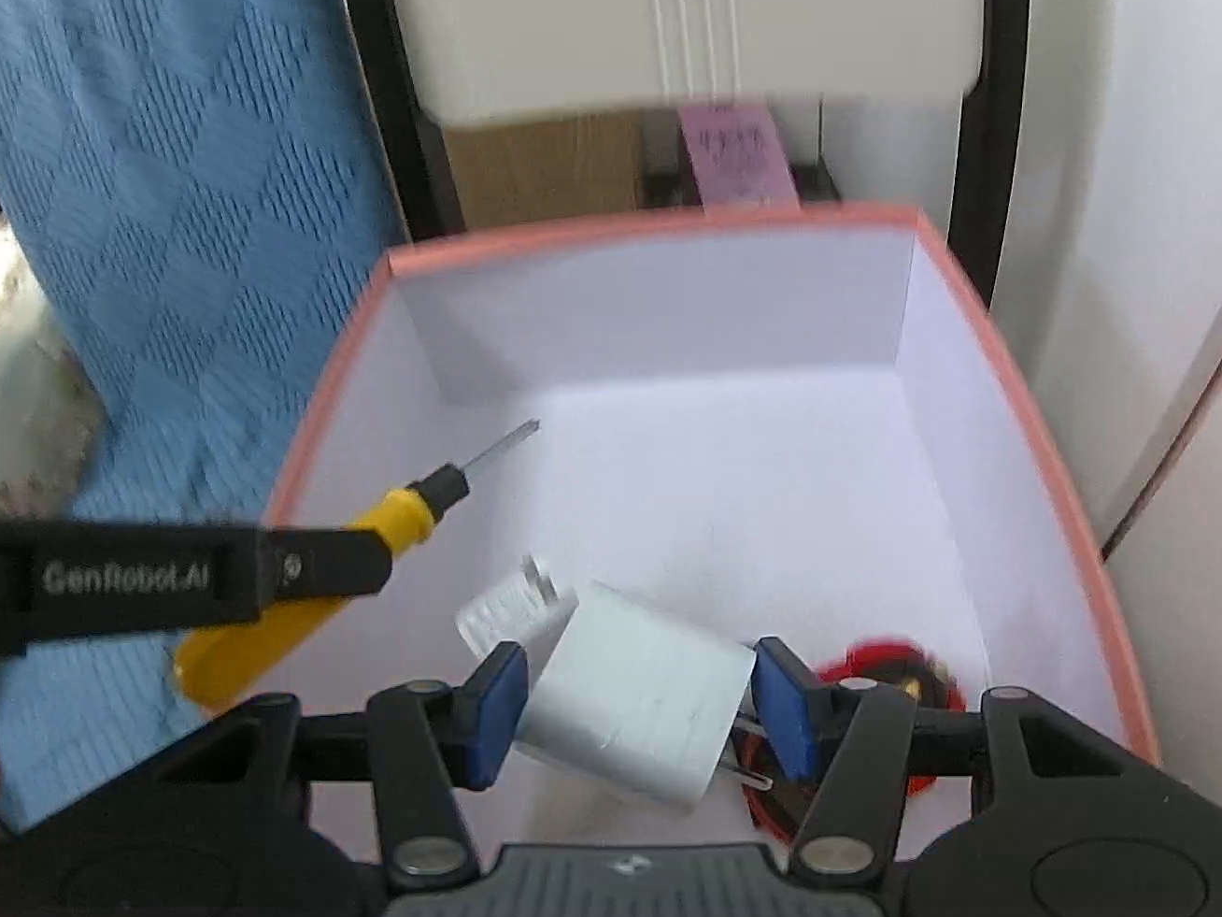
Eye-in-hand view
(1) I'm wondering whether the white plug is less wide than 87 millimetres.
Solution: yes
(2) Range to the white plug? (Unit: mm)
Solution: roughly 127 millimetres
